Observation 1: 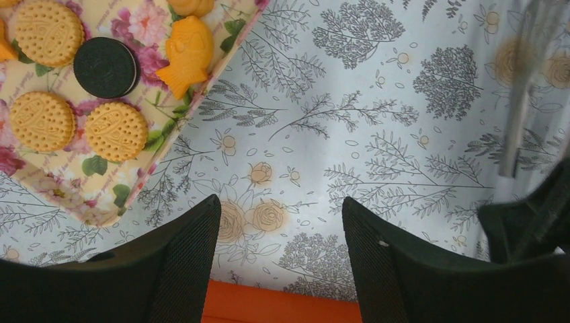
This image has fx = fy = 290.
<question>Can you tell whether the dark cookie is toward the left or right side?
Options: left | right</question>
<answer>left</answer>
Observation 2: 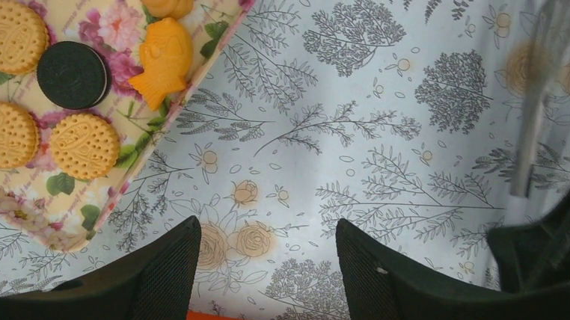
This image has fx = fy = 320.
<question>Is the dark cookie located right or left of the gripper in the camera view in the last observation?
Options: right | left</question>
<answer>left</answer>
